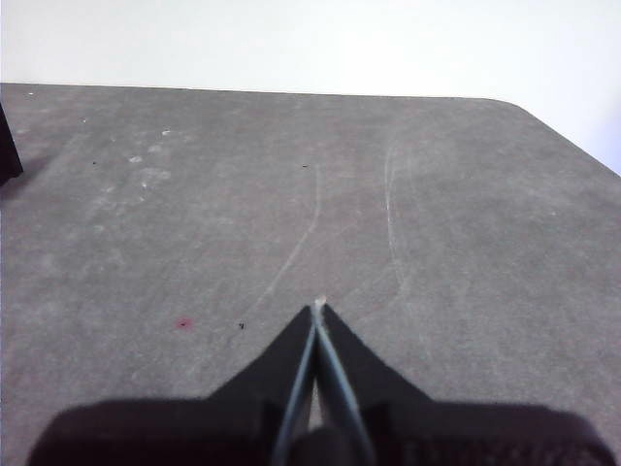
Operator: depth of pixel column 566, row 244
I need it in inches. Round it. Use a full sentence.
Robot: From the lens, pixel column 566, row 244 is about 16 inches away.
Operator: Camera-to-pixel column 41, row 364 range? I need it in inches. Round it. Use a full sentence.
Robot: Pixel column 41, row 364 has a depth from the camera of 10 inches.
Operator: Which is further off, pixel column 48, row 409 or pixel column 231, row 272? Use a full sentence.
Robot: Of the two, pixel column 48, row 409 and pixel column 231, row 272, the farther is pixel column 231, row 272.
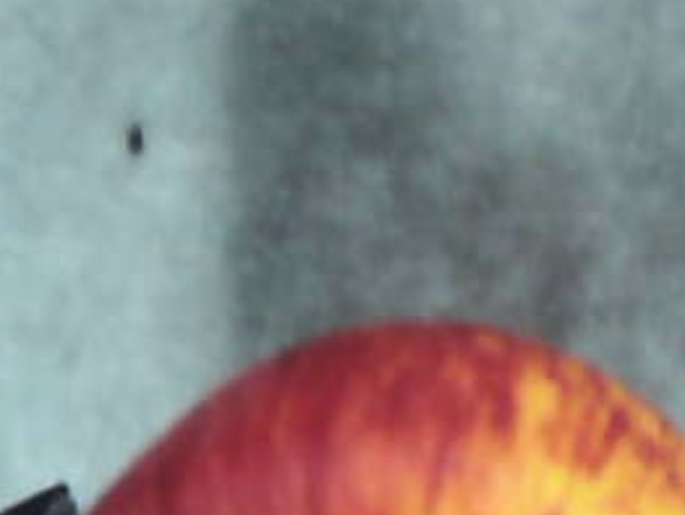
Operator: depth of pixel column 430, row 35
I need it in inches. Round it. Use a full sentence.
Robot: From the lens, pixel column 430, row 35 is about 6 inches away.
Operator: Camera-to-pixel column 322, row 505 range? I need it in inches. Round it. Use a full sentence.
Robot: Pixel column 322, row 505 has a depth from the camera of 4 inches.
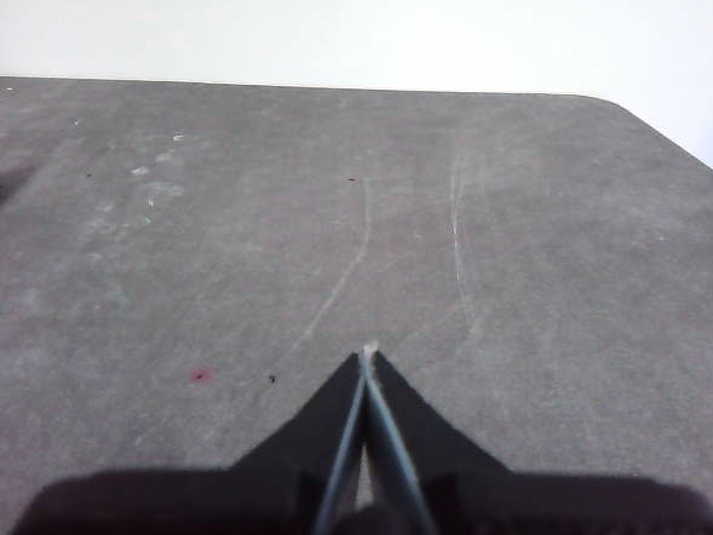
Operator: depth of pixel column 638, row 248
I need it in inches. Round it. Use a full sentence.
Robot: From the lens, pixel column 638, row 248 is about 17 inches away.
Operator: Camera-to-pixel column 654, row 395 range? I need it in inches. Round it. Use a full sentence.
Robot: Pixel column 654, row 395 has a depth from the camera of 12 inches.
